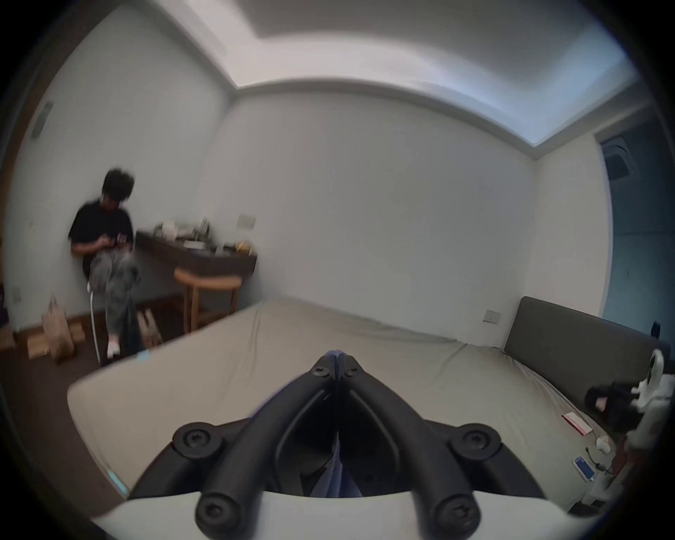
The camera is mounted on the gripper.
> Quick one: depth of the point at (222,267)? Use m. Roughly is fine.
Roughly 1.14 metres from the viewpoint.
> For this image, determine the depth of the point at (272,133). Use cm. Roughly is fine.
Roughly 146 centimetres.
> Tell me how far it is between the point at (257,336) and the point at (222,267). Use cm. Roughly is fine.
Straight line: 59 centimetres.
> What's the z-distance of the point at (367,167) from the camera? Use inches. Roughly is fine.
54 inches.
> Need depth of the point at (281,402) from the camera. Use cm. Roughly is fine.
Approximately 6 centimetres.
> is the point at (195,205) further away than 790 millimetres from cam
yes
